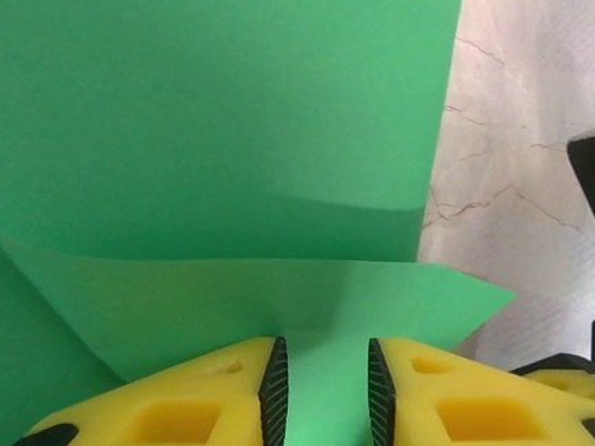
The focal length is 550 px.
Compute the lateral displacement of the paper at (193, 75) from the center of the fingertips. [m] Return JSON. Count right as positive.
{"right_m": -0.021}
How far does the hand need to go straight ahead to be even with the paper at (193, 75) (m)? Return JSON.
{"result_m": 0.013}
